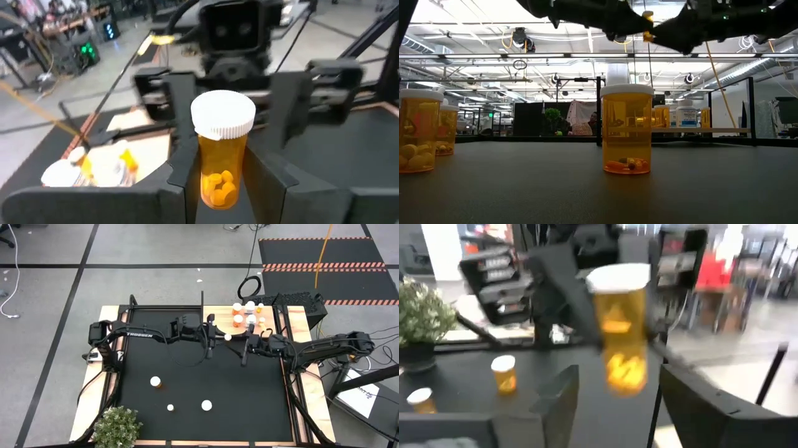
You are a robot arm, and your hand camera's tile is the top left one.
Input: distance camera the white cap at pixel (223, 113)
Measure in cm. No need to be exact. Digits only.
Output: 8
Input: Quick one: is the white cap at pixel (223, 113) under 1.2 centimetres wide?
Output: No
